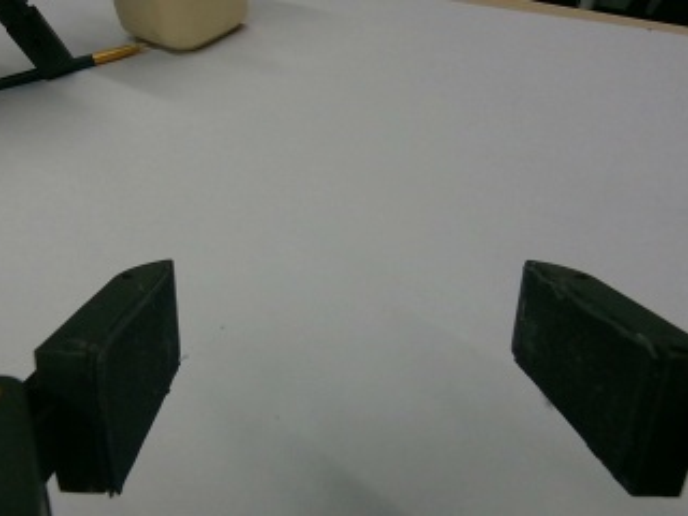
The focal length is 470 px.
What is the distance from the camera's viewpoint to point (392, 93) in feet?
0.98

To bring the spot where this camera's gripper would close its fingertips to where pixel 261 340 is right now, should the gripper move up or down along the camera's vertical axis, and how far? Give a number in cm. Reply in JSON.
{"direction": "down", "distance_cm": 2.4}

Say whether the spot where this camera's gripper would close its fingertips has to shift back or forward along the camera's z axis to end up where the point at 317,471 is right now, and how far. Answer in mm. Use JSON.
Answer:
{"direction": "forward", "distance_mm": 27}

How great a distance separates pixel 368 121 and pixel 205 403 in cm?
18.8

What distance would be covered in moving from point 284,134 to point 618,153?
6.95 inches

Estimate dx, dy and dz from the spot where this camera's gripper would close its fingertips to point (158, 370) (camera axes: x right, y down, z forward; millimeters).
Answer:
(-32, 14, -32)

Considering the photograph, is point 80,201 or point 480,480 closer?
point 480,480

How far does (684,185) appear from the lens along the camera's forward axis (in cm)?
23.6

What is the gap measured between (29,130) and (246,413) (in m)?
0.24

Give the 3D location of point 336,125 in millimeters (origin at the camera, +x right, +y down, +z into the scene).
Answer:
(-5, -77, 272)

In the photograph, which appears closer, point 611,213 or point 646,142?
point 611,213

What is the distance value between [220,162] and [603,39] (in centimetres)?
28.9

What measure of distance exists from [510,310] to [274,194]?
0.391 ft

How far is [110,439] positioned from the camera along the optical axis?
0.211 ft

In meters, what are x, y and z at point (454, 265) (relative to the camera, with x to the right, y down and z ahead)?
(0.045, 0.003, 0.199)

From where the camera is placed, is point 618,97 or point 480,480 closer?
point 480,480

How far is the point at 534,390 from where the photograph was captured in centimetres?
16.0

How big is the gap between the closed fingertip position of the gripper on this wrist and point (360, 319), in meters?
0.07

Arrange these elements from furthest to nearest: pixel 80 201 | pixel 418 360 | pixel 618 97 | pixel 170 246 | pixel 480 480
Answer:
pixel 618 97 > pixel 80 201 > pixel 170 246 > pixel 418 360 > pixel 480 480

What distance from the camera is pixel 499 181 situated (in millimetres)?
237

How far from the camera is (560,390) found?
8.6 cm

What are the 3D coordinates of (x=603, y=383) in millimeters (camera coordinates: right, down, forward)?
(40, 20, 76)

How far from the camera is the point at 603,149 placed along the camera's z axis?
0.26 meters

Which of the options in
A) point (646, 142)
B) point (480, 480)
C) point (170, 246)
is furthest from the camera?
point (646, 142)

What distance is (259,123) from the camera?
0.27m

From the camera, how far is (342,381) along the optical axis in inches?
6.32

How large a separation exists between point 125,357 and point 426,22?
0.38m
